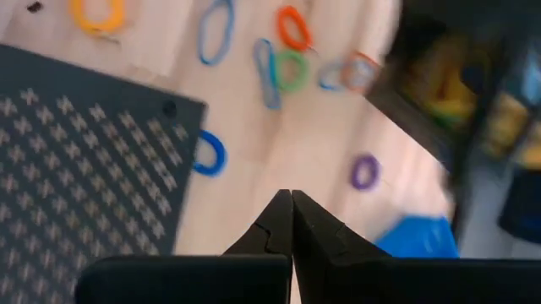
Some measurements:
[INFO] which farther the point at 296,202 or the point at 428,157: the point at 428,157
[INFO] camera distance difference the point at 259,119 vs the point at 86,249: 17.7 cm
[INFO] depth at the point at 413,146: 44.4 cm
[INFO] depth at the point at 36,35: 25.0 cm
[INFO] the point at 124,169 z-depth: 16.6 cm
[INFO] direct distance the point at 296,202–the point at 36,35: 30.1 cm
